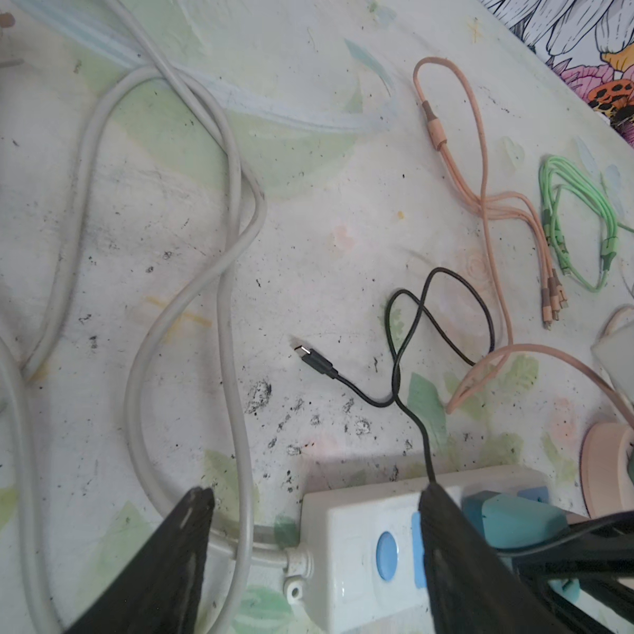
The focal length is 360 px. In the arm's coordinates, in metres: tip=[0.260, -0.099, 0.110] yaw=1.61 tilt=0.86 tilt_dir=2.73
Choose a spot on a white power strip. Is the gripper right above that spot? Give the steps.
White power strip: at (363, 582)
Spot straight below the gripper: (221, 467)
Error right in the image ≈ 0.064 m
Error up in the image ≈ -0.050 m
Image right, in the arm's axes = (cos(yaw), sin(yaw)) = (cos(1.61), sin(1.61)) = (-0.039, 0.999)
Image up, in the arm's axes = (-sin(yaw), cos(yaw)) = (-0.999, -0.039)
Move = error right · image right + error up · image up = 0.064 · (-0.039, 0.999) + (-0.050) · (-0.999, -0.039) = (0.047, 0.066) m
New position = tip + move = (0.260, -0.099) + (0.047, 0.066) = (0.307, -0.033) m
Distance to move = √(0.047² + 0.066²) = 0.081 m
Lined up (within 0.02 m)? 0.081 ≥ 0.02, so no
